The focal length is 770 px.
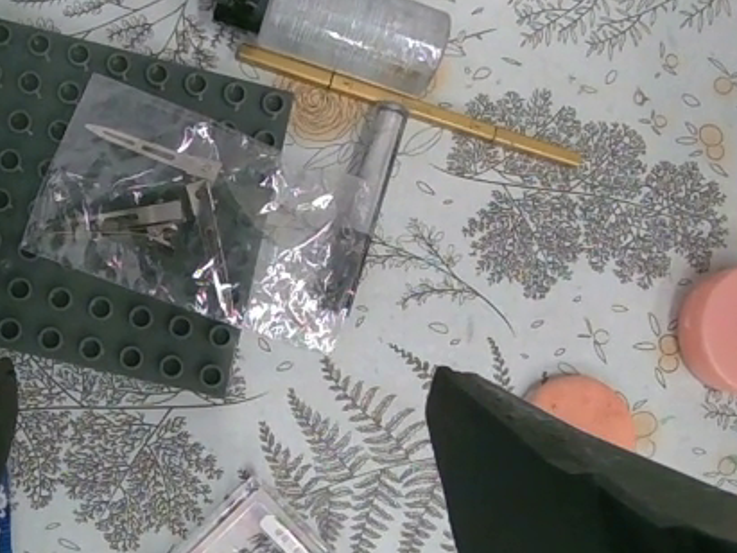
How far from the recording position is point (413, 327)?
13.09 inches

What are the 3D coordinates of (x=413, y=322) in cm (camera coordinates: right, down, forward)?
(1.7, 1.9, 33.3)

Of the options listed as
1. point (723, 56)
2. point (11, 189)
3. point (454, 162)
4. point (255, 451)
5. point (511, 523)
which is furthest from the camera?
point (723, 56)

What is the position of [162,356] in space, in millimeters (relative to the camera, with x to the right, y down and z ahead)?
(-81, 31, 293)

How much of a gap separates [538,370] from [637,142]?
0.364 feet

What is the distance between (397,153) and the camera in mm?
329

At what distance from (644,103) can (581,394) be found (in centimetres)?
13.3

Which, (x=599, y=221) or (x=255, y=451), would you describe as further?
(x=599, y=221)

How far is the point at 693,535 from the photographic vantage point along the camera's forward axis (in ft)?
0.248

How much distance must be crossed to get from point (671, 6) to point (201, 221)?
238mm

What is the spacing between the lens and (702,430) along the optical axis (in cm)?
36.4

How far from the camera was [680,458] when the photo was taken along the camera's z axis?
0.360m

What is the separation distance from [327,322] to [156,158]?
0.093m

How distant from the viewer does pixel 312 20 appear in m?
0.298

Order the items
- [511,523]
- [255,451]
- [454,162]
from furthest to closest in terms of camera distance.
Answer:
1. [454,162]
2. [255,451]
3. [511,523]

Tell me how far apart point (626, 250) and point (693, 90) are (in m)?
0.080

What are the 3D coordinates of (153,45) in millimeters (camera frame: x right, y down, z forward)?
(-90, -96, 312)

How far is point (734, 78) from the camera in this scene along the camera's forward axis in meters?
0.382

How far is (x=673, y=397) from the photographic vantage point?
0.361 m

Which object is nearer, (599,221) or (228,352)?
(228,352)

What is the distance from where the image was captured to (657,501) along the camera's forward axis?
0.088 metres

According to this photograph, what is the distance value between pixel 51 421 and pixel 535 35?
26.5cm

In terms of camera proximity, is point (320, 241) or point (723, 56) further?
point (723, 56)
